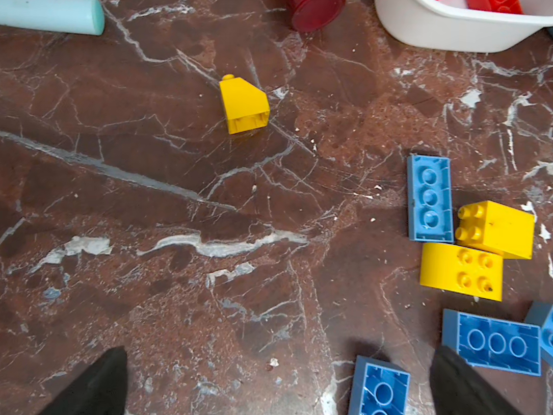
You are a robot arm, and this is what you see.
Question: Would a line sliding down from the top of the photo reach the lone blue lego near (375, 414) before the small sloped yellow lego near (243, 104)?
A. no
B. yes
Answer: A.

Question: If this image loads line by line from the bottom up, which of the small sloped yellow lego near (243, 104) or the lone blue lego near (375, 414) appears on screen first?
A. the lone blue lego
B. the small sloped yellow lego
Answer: A.

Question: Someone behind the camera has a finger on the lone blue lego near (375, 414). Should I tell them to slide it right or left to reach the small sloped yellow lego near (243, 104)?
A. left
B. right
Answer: A.

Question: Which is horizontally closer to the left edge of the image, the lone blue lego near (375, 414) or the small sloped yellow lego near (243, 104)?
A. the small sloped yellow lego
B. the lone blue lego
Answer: A.

